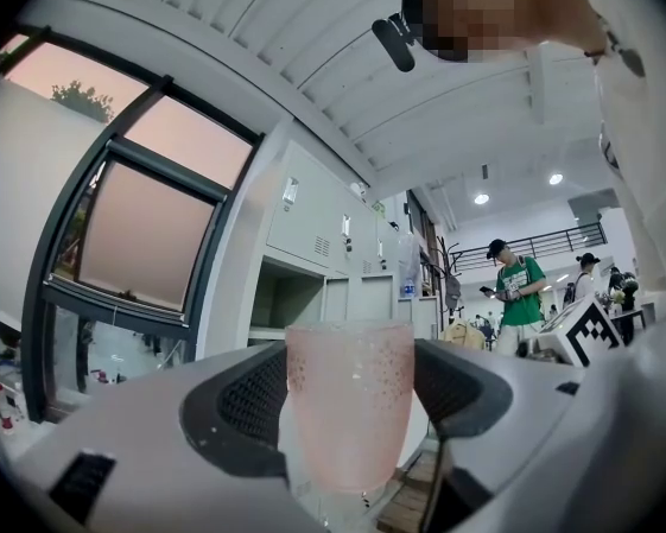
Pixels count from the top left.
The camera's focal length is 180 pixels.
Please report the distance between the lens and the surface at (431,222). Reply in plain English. Looks like 599.2 cm.
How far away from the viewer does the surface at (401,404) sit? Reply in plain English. The depth is 7.4 cm.
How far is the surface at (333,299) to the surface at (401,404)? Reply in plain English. Around 54.1 cm.
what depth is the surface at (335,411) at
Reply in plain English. The depth is 7.0 cm.
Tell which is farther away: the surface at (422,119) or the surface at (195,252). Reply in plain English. The surface at (422,119) is the more distant one.
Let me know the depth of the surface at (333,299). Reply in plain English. The surface at (333,299) sits about 61.2 cm away.
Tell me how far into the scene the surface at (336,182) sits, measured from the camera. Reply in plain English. Roughly 76.5 cm.
